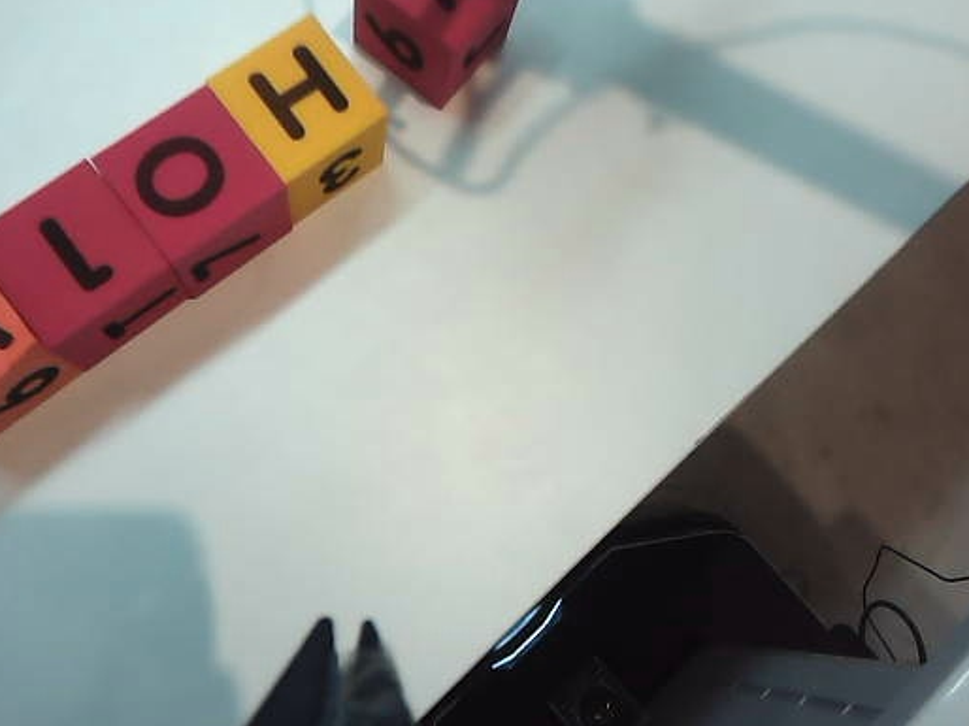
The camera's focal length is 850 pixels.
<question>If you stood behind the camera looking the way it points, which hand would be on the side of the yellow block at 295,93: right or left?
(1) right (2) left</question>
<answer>2</answer>
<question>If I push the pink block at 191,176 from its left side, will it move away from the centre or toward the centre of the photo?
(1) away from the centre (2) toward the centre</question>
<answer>2</answer>
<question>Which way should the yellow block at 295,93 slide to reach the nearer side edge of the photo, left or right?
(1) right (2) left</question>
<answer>2</answer>
